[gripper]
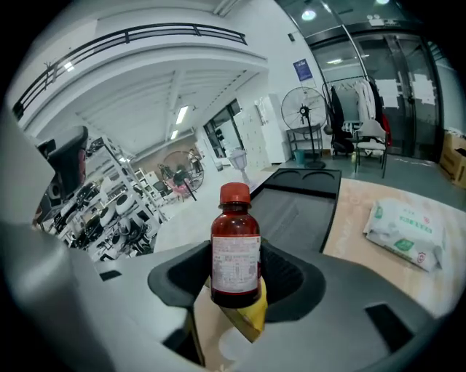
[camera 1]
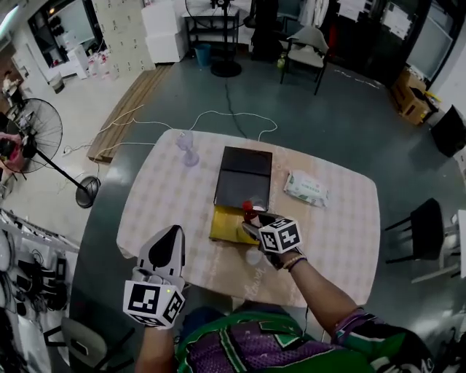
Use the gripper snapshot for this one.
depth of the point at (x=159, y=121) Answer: approximately 3.2 m
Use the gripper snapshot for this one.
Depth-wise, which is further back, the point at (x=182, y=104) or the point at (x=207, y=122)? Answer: the point at (x=207, y=122)
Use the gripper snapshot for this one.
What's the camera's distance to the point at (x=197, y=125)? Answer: approximately 5.6 m
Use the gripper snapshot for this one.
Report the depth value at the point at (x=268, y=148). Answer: approximately 2.9 m
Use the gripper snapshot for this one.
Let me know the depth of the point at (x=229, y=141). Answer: approximately 5.1 m
